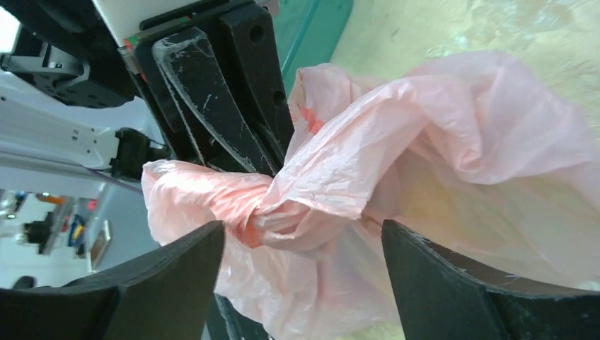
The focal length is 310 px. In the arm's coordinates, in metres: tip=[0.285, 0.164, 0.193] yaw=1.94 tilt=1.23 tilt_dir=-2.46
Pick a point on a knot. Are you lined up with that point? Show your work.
Knot: at (272, 213)
Where the gripper would land, going straight down: (301, 228)
Error right in the image: about -0.003 m
Error up in the image: about 0.006 m
Image right, in the arm's axes = (cos(yaw), sin(yaw)) = (cos(1.94), sin(1.94)) = (-0.361, 0.933)
Image up, in the arm's axes = (-sin(yaw), cos(yaw)) = (-0.933, -0.361)
Move = error right * image right + error up * image up = -0.003 * (-0.361, 0.933) + 0.006 * (-0.933, -0.361) = (-0.005, -0.005) m
New position = tip + move = (0.285, 0.164) + (-0.005, -0.005) = (0.280, 0.159) m
Length of the move = sqrt((-0.005)^2 + (-0.005)^2) = 0.007 m
Lined up (within 0.02 m)? 0.007 < 0.02, so yes
